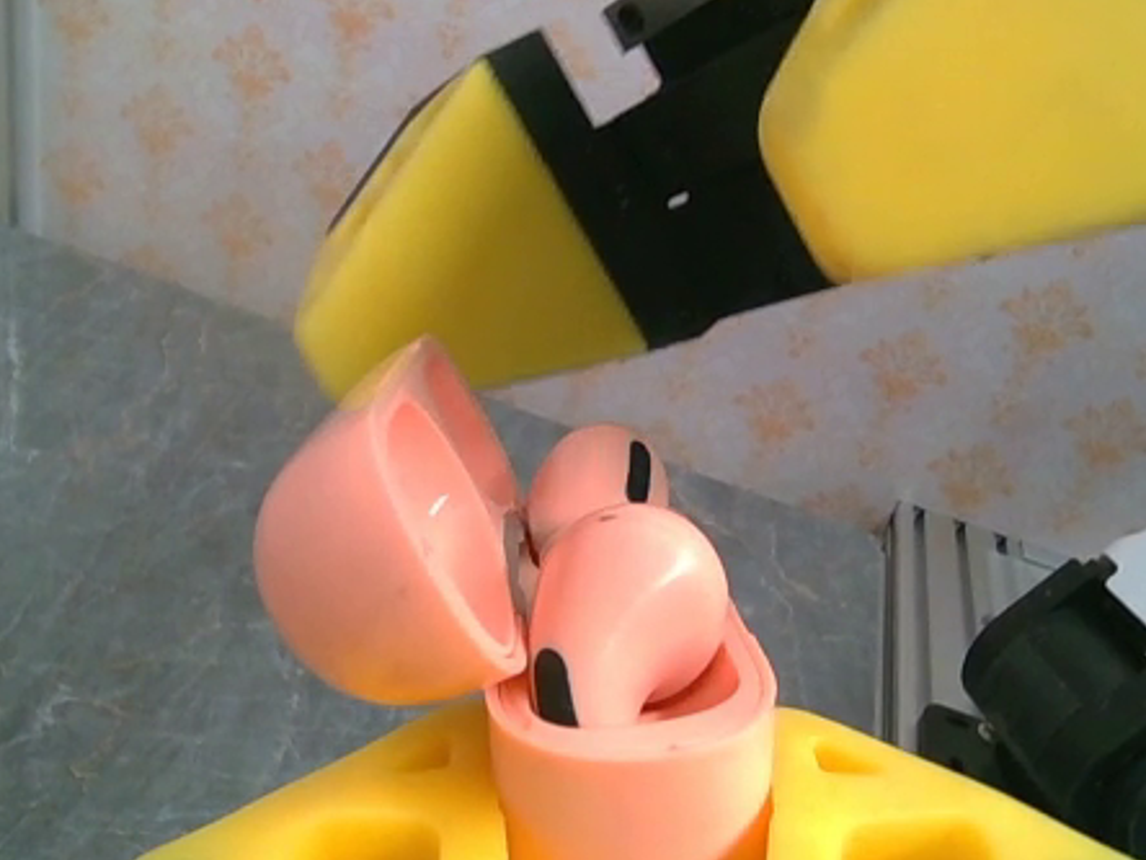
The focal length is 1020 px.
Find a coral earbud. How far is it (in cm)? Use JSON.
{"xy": [631, 603], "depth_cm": 7.2}
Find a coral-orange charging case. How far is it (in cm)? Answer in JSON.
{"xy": [638, 822], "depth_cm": 6.5}
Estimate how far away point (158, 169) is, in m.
0.761
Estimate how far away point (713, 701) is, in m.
0.074
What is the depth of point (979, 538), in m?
0.699
